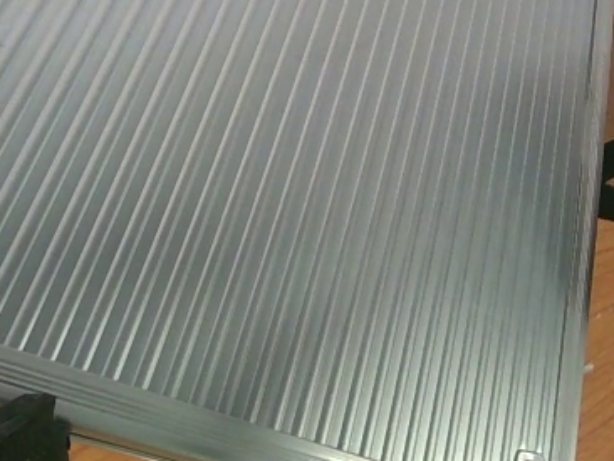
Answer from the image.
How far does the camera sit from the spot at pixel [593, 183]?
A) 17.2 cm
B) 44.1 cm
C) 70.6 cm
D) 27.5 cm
A
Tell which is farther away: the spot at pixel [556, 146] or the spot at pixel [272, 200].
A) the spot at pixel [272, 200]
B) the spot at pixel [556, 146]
B
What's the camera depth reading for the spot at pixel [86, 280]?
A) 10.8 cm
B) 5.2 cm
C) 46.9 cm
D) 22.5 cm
A
